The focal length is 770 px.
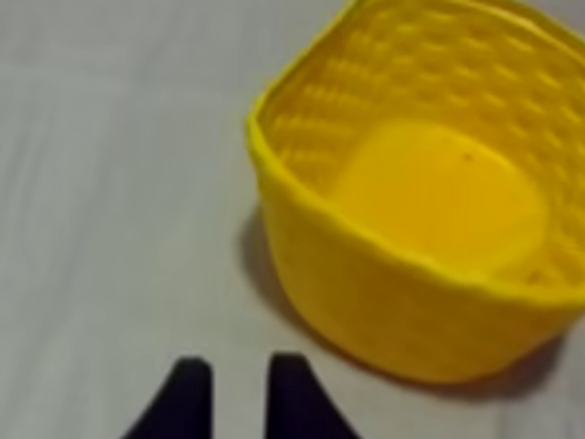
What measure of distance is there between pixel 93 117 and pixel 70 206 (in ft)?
0.243

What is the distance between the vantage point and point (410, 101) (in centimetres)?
47.7

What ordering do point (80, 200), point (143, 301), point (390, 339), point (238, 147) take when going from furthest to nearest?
point (238, 147) > point (80, 200) > point (143, 301) > point (390, 339)

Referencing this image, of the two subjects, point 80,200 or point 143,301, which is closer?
point 143,301

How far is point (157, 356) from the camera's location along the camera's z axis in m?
0.363

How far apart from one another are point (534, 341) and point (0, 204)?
0.953 feet

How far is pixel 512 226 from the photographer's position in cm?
44.6

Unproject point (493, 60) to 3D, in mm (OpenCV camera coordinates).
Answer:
(121, -96, 448)

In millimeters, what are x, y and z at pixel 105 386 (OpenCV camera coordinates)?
(-88, 79, 349)

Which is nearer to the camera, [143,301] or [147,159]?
[143,301]

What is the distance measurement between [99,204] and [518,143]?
0.256 m

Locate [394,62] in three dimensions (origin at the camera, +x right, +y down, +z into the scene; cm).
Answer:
(6.2, -9.5, 45.7)

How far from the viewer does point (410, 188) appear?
1.485 feet

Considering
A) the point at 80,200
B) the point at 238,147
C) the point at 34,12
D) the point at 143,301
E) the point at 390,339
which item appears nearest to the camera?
the point at 390,339

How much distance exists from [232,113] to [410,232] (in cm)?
13.6

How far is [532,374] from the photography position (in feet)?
1.260

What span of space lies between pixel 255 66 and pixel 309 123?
130 mm

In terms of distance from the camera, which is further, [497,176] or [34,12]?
[34,12]

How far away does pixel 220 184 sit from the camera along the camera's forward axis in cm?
44.1

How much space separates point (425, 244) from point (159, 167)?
16.0 cm

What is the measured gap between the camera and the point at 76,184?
16.83 inches

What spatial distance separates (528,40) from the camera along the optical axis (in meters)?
0.427

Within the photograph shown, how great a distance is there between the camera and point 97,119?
0.463 metres
